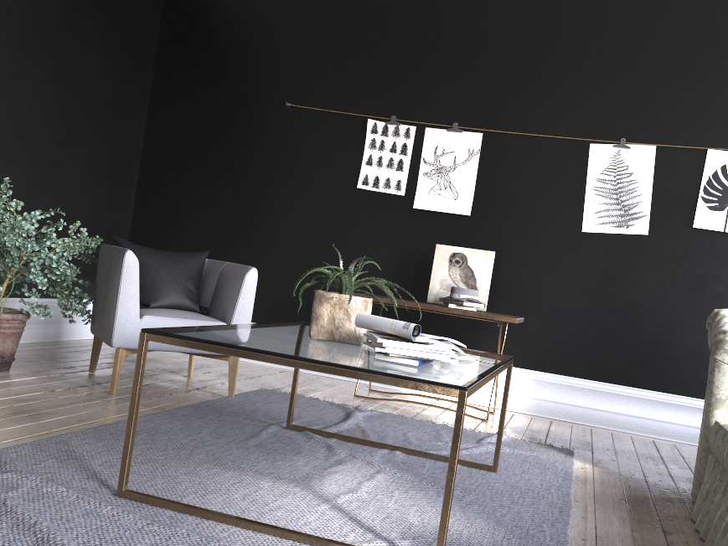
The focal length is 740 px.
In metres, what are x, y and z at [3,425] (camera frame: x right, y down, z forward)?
(-1.51, 0.64, 3.16)

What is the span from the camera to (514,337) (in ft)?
18.3

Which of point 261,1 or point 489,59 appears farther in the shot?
point 261,1

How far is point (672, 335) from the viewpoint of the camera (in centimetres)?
525

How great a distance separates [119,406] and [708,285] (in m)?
3.98

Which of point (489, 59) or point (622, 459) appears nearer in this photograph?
point (622, 459)

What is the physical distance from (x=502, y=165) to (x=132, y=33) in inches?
128

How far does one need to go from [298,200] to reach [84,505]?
403cm

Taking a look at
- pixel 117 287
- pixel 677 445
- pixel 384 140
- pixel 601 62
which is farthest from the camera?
pixel 384 140

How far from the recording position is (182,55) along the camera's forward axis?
256 inches

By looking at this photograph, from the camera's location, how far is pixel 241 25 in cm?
635

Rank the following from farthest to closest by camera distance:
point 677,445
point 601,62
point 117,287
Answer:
point 601,62, point 677,445, point 117,287

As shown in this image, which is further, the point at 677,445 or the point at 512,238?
the point at 512,238

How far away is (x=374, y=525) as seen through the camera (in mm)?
2519

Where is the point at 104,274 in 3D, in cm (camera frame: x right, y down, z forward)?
(-153, 1, 443)

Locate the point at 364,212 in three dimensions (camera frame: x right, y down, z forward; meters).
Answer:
(0.01, -0.49, 5.96)

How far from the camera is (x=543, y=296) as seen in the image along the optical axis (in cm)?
552

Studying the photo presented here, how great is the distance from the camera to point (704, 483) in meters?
3.23

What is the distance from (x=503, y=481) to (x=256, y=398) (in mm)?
1770

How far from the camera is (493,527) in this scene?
8.74 ft

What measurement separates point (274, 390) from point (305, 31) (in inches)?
120

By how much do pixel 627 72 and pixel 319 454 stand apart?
3.74 m

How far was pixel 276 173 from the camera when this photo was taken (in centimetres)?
620
